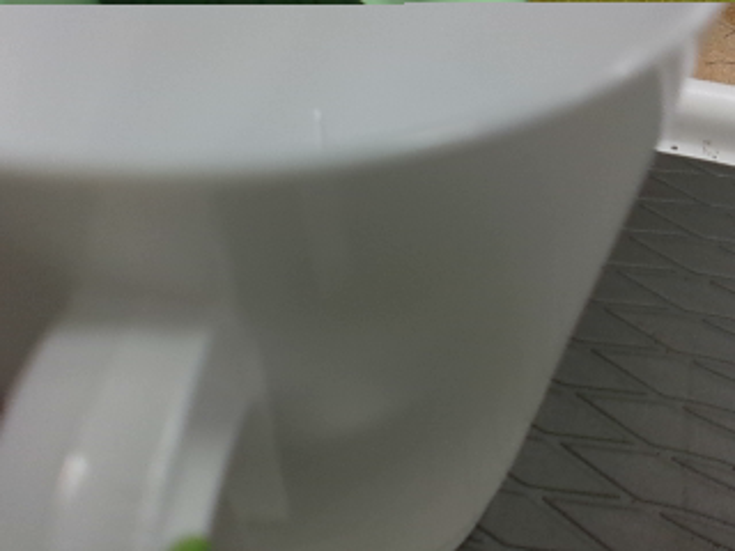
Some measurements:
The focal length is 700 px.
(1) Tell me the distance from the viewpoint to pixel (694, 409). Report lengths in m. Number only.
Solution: 0.115
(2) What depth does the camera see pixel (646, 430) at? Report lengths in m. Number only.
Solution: 0.112
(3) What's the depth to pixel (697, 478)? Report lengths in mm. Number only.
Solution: 107
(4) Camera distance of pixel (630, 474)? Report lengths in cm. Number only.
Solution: 10.7
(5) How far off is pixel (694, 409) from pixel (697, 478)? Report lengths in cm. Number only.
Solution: 1.2
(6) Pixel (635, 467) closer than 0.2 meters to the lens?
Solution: Yep.
